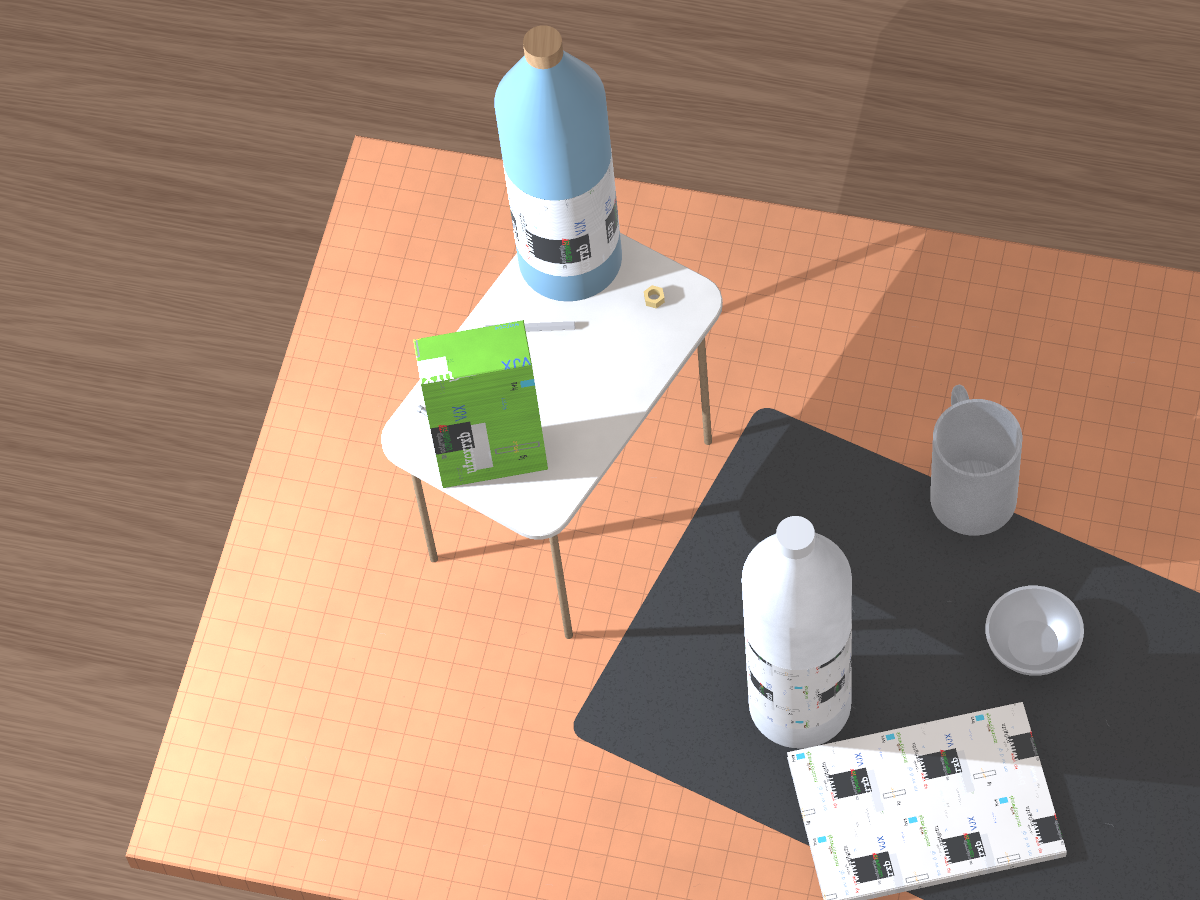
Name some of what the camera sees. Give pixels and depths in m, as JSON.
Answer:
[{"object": "bottle", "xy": [798, 635], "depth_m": 2.790}]

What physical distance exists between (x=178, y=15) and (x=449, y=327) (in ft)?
4.411

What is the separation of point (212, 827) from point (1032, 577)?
740mm

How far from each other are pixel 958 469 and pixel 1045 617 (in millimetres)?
155

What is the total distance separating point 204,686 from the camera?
119.89 inches

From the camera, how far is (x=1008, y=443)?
3042 millimetres

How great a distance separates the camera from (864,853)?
291.9 centimetres

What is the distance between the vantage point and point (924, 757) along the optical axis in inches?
116.47

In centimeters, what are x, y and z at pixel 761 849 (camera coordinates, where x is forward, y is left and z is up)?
(293.9, -13.6, -33.5)

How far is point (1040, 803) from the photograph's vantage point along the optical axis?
9.618 feet

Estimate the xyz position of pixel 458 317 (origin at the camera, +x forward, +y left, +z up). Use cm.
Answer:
(321.2, 13.0, 12.2)

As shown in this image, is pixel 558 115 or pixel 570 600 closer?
pixel 558 115

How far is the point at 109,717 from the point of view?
394.6 cm

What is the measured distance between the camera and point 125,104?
4.355 meters

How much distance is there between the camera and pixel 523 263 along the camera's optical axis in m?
2.927

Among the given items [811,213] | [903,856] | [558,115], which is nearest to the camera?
[558,115]

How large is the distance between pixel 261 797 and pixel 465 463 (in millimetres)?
373

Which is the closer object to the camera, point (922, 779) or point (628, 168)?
point (922, 779)
